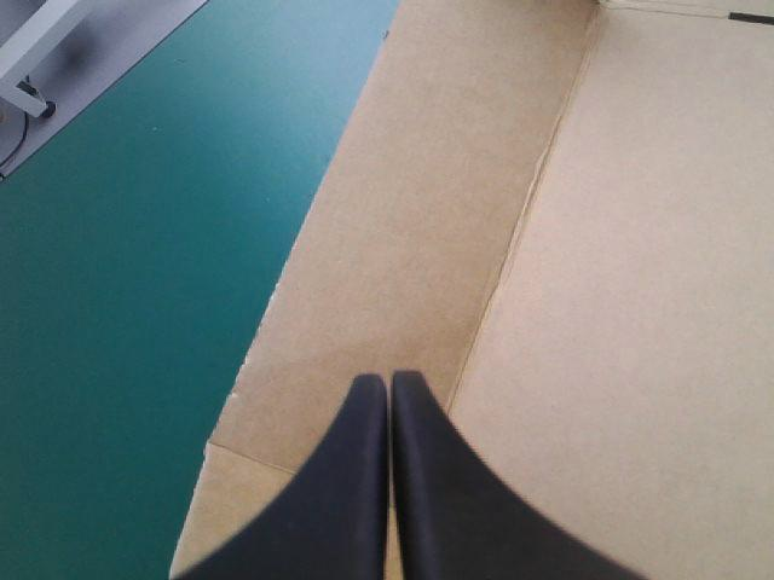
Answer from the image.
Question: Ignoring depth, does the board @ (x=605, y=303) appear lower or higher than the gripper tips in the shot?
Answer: higher

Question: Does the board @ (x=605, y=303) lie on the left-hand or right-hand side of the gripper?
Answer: right

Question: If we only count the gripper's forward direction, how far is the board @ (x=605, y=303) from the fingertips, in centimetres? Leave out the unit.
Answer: 15

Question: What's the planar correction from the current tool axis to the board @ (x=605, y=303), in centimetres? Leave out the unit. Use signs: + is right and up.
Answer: [10, -4]

